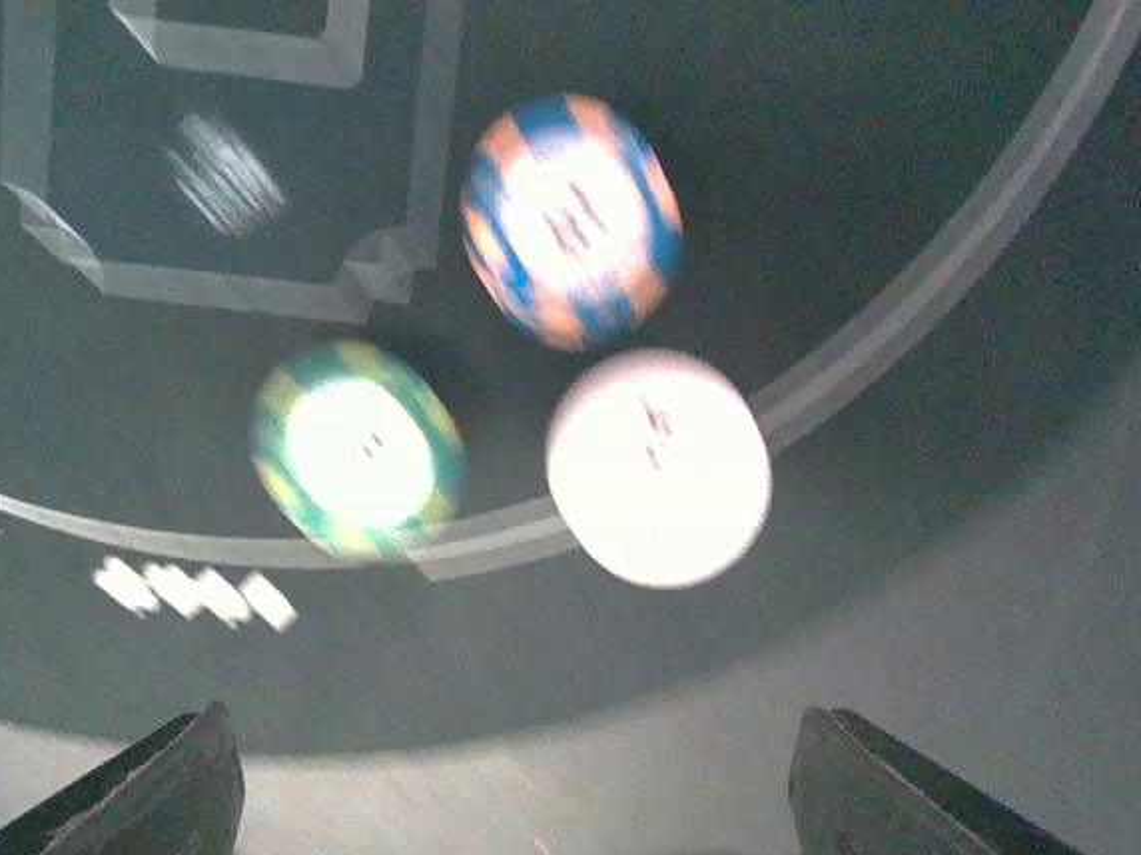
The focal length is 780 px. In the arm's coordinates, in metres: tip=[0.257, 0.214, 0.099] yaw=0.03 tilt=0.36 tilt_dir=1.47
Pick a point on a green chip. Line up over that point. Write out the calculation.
Green chip: pixel (360, 447)
Spot straight below the gripper: (497, 589)
Gap right in the image ≈ -0.029 m
Gap up in the image ≈ 0.034 m
Image right, in the arm's axes = (cos(yaw), sin(yaw)) = (cos(0.03), sin(0.03)) = (1.000, 0.030)
Image up, in the arm's axes = (-sin(yaw), cos(yaw)) = (-0.030, 1.000)
Move = gap right × image right + gap up × image up = -0.029 × (1.000, 0.030) + 0.034 × (-0.030, 1.000) = (-0.030, 0.033) m
Goal = tip + move = (0.257, 0.214) + (-0.030, 0.033) = (0.227, 0.247) m
Length of the move = √((-0.030)² + 0.033²) = 0.045 m
Already lined up (within 0.02 m)? 0.045 ≥ 0.02, so no
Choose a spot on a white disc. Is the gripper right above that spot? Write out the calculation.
White disc: pixel (659, 469)
Spot straight below the gripper: (497, 589)
Gap right in the image ≈ 0.036 m
Gap up in the image ≈ 0.028 m
Image right, in the arm's axes = (cos(yaw), sin(yaw)) = (cos(0.03), sin(0.03)) = (1.000, 0.030)
Image up, in the arm's axes = (-sin(yaw), cos(yaw)) = (-0.030, 1.000)
Move = gap right × image right + gap up × image up = 0.036 × (1.000, 0.030) + 0.028 × (-0.030, 1.000) = (0.035, 0.029) m
Goal = tip + move = (0.257, 0.214) + (0.035, 0.029) = (0.292, 0.243) m
Length of the move = √(0.035² + 0.029²) = 0.045 m
Lined up (within 0.02 m)? 0.045 ≥ 0.02, so no
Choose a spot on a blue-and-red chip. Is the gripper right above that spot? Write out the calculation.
Blue-and-red chip: pixel (571, 220)
Spot straight below the gripper: (497, 589)
Gap right in the image ≈ 0.015 m
Gap up in the image ≈ 0.080 m
Image right, in the arm's axes = (cos(yaw), sin(yaw)) = (cos(0.03), sin(0.03)) = (1.000, 0.030)
Image up, in the arm's axes = (-sin(yaw), cos(yaw)) = (-0.030, 1.000)
Move = gap right × image right + gap up × image up = 0.015 × (1.000, 0.030) + 0.080 × (-0.030, 1.000) = (0.013, 0.080) m
Goal = tip + move = (0.257, 0.214) + (0.013, 0.080) = (0.270, 0.294) m
Length of the move = √(0.013² + 0.080²) = 0.081 m
Lined up (within 0.02 m)? 0.081 ≥ 0.02, so no
